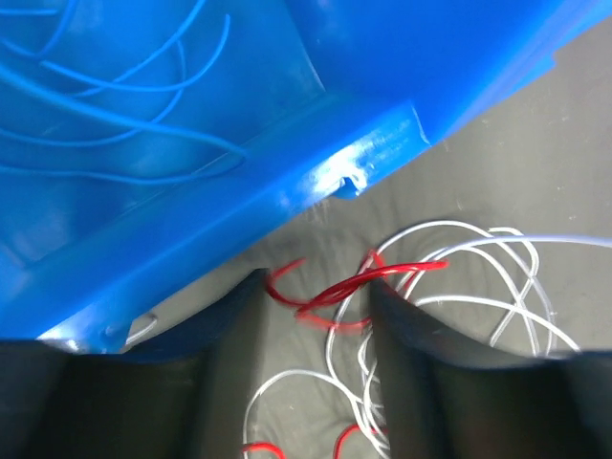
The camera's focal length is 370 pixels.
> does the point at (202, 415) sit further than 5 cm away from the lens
Yep
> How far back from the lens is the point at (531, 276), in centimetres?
About 22.3 cm
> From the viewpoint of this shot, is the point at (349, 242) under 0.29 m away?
Yep
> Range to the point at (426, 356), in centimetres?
About 6.7 cm
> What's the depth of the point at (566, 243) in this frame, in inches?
About 8.9 in
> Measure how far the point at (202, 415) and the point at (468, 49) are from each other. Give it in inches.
About 3.6 in
